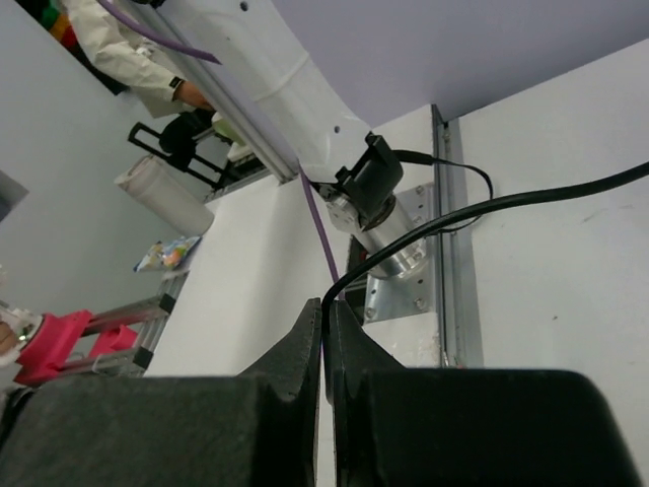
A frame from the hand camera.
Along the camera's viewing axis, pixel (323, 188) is 15.9 inches out.
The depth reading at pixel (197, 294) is 27.9 inches.
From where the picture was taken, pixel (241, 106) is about 26.8 inches away.
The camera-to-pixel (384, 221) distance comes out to 16.9 inches.
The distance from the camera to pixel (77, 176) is 83.3 inches.
